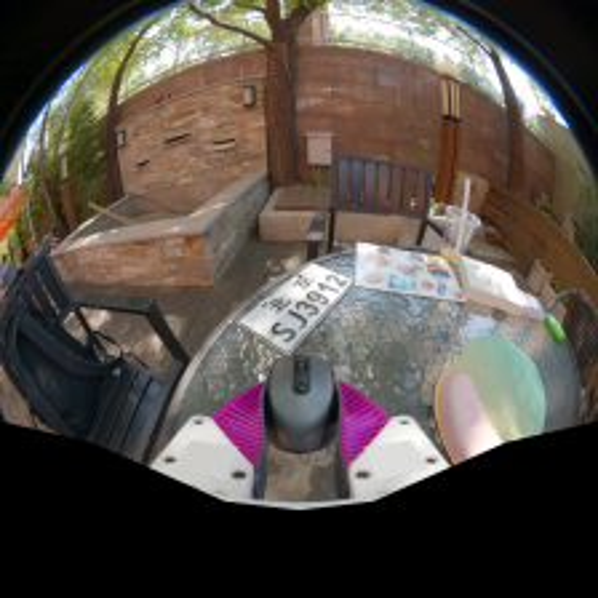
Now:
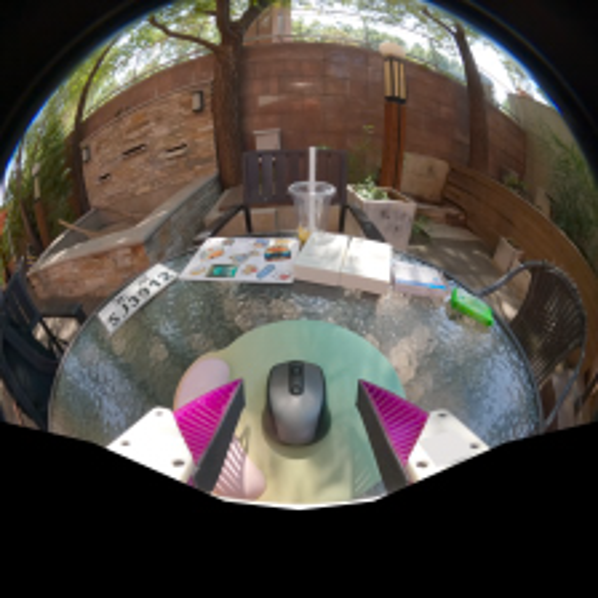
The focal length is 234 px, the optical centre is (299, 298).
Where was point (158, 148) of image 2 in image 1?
[204, 139]
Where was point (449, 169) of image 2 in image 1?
[489, 188]
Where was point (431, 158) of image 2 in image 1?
[473, 176]
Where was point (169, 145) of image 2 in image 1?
[216, 137]
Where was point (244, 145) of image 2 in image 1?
[296, 146]
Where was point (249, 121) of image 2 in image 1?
[301, 122]
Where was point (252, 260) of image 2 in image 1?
[421, 275]
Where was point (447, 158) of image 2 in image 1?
[487, 177]
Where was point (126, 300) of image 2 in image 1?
[291, 305]
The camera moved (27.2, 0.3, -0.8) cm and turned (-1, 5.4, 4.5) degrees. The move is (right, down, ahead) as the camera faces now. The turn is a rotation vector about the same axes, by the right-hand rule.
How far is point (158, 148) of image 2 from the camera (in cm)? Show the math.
Same point in image 1: (204, 139)
Lens distortion: too large to triangulate
Depth by eye ≈ 220.1 cm
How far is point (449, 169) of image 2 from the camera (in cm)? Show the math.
Same point in image 1: (489, 188)
Lens distortion: too large to triangulate
Depth by eye ≈ 246.7 cm
